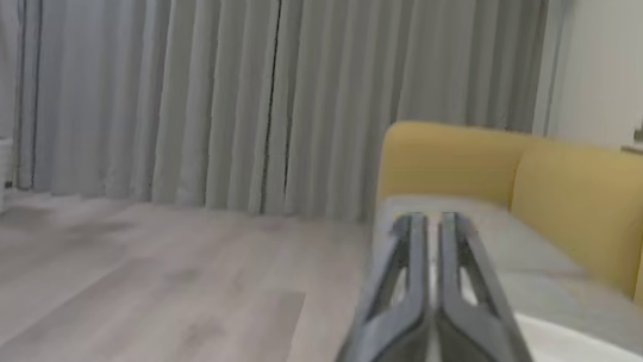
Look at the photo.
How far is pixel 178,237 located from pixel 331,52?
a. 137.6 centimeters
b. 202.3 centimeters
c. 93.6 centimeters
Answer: a.
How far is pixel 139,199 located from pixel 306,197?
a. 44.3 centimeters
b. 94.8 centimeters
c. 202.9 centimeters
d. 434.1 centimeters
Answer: b.
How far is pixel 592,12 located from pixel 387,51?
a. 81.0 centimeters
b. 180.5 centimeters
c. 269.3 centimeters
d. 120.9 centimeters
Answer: d.
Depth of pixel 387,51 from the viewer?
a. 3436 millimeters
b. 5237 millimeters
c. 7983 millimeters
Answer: a.
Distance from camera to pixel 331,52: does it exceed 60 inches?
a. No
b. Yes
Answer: b.
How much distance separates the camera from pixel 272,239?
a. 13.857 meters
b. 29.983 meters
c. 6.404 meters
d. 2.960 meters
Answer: d.
